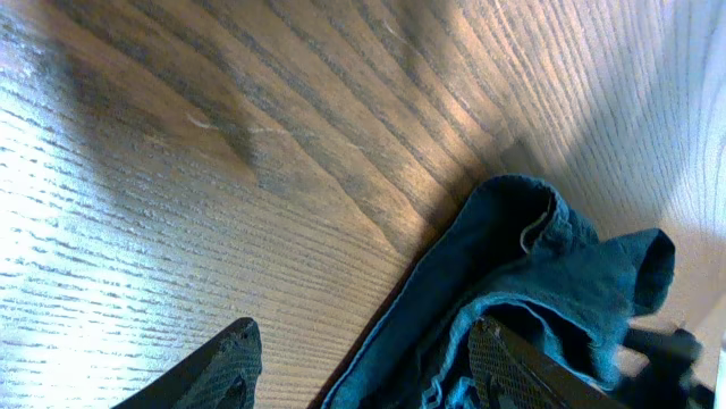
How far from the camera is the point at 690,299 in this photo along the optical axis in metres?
0.649

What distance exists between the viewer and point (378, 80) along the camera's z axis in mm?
132

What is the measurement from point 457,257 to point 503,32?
10.6cm

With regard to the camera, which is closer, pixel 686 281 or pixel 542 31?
pixel 542 31

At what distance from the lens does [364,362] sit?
0.193m

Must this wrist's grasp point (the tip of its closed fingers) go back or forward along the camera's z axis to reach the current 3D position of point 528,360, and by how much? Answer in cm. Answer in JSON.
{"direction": "back", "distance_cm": 2.4}

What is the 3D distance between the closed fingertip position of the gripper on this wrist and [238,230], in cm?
6.0

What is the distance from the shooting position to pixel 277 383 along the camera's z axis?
0.171 m

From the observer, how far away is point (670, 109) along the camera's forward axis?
27.2 cm

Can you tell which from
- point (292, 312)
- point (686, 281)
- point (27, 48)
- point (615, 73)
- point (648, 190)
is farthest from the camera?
point (686, 281)

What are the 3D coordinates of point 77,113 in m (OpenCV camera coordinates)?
(-0.072, -0.023, 0.091)

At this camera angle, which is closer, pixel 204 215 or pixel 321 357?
pixel 204 215

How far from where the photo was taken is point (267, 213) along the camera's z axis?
0.131 meters

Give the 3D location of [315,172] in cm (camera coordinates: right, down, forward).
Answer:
(-1.8, -1.2, 13.4)

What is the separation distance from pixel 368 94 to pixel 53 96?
8.9 cm

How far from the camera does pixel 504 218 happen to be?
19.2 cm

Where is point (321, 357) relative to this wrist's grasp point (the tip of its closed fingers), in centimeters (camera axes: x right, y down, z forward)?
(-2.1, 4.1, 8.5)

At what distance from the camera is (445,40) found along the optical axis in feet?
0.458

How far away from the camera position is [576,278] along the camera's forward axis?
0.578 ft

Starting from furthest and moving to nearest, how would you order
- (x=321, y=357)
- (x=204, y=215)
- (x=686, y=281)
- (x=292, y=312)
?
(x=686, y=281), (x=321, y=357), (x=292, y=312), (x=204, y=215)

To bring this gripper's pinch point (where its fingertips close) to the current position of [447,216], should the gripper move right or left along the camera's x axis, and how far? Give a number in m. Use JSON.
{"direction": "right", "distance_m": 0.042}

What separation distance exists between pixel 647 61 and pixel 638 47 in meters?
0.020

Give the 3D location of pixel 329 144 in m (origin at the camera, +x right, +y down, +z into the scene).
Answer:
(-0.013, -0.022, 0.133)

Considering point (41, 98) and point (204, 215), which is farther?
point (204, 215)

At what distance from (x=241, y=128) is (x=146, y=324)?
2.92 inches

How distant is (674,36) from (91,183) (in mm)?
314
